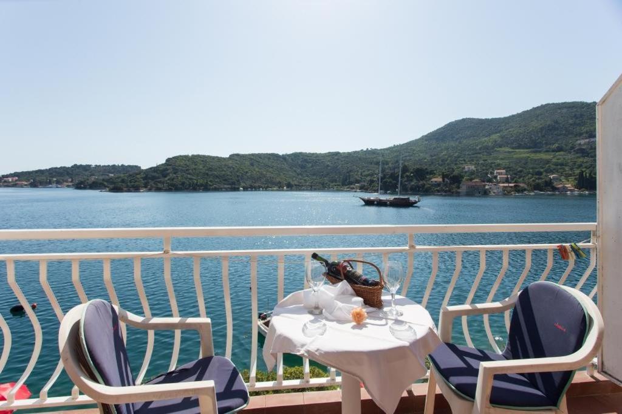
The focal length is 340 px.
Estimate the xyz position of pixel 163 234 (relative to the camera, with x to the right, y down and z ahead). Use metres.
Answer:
(-0.84, 0.15, 1.97)

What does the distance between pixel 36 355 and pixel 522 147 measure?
55393 mm

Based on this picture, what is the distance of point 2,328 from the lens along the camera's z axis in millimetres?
2102

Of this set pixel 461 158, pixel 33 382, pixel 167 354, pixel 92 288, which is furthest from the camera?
pixel 461 158

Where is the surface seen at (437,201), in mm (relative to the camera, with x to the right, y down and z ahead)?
(20492, -835, 55719)

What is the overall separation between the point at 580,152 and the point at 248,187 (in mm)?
52153

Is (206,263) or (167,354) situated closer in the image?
(167,354)

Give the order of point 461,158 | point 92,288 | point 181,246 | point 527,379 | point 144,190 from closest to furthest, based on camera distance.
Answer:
point 527,379
point 92,288
point 181,246
point 461,158
point 144,190

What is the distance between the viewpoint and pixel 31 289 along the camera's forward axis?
50.4ft

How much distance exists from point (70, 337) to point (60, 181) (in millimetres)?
90329

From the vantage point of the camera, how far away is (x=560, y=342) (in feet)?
4.90

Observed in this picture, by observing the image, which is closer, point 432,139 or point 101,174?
point 432,139

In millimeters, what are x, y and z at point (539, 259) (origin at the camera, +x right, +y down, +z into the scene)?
(14320, 3290, 21562)

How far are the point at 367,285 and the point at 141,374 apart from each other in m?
1.39

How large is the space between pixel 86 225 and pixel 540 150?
55.0 metres

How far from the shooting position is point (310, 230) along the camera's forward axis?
2.16m

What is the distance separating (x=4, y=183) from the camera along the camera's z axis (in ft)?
241

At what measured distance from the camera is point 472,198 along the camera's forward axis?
53.8m

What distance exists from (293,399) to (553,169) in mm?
49677

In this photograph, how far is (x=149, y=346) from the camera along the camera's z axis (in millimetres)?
2279

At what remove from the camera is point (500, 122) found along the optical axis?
5353 cm

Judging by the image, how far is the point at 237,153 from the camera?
73938 millimetres

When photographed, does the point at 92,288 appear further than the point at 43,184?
No
